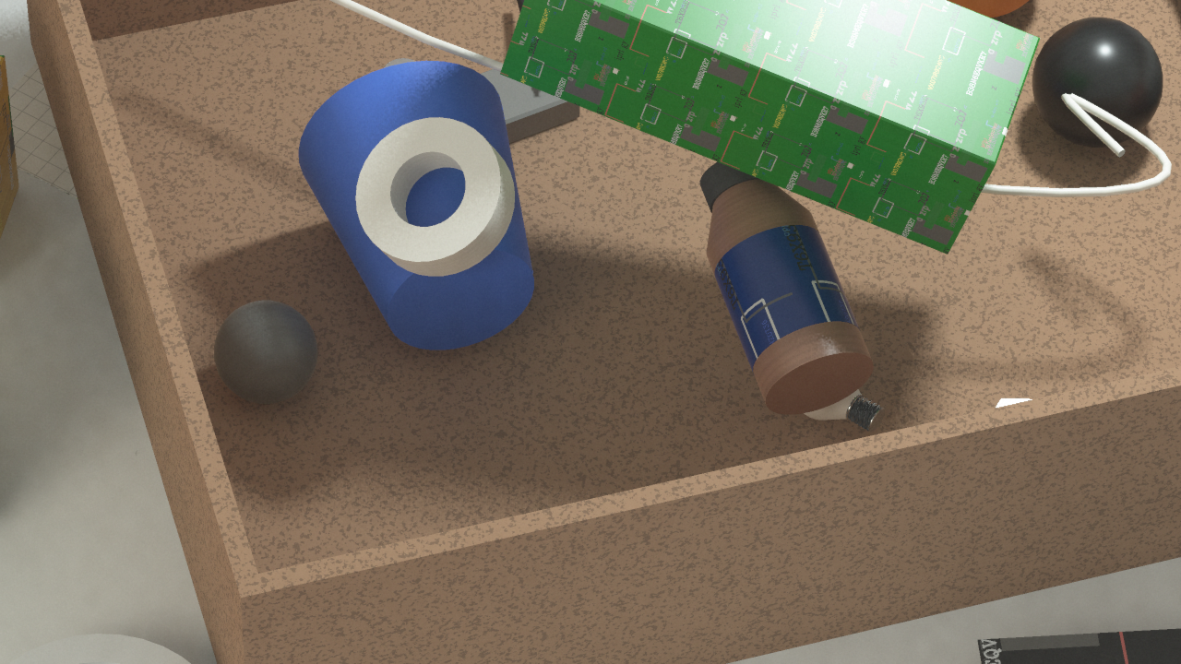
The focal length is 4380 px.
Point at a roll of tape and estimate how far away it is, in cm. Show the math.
Position in the image: (406, 167)
Edge pixels: (380, 141), (490, 251)
Size in pixels = sqrt((490 - 380)^2 + (251 - 141)^2) = 156 px
Real size: about 6.5 cm
Distance = focal length * real size / size in pixels = 4380 * 6.5 / 156 = 182.5 cm
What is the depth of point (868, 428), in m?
1.804
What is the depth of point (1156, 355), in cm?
184.9
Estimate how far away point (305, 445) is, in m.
1.806
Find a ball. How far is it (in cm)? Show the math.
Position in the image: (1098, 77)
Edge pixels: (1037, 107), (1156, 54)
Size in pixels = sqrt((1156 - 1037)^2 + (107 - 54)^2) = 130 px
Real size: about 5.6 cm
Distance = focal length * real size / size in pixels = 4380 * 5.6 / 130 = 188.7 cm
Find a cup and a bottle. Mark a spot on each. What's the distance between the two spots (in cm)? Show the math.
Cup: at (429, 201), depth: about 178.6 cm
Bottle: at (782, 294), depth: about 177.1 cm
Offset across the image: about 14.8 cm
Depth offset = 178.6 - 177.1 = 1.5 cm
Straight-line distance = sqrt(offset across the image^2 + depth offset^2) = sqrt(14.8^2 + 1.5^2) = 14.9 cm
